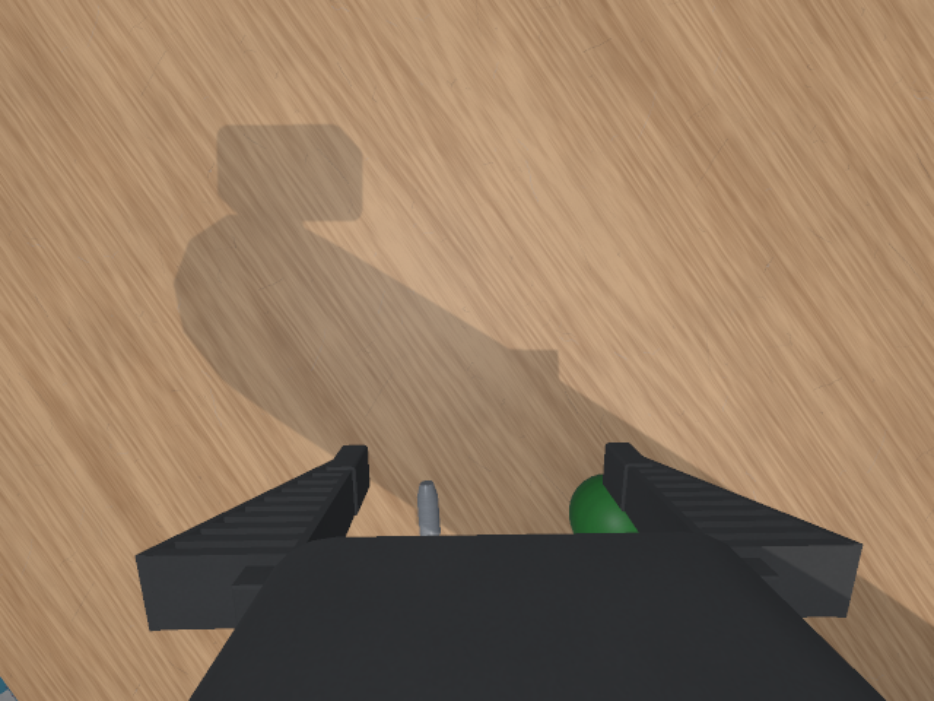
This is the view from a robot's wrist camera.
- the plug at <428, 510> offset from gripper (L/R): 26 mm to the left
- Image-frame vertical shift to point the jaws at the plug at <428, 510>: down
- point <126, 348> left-right relation to gripper: left
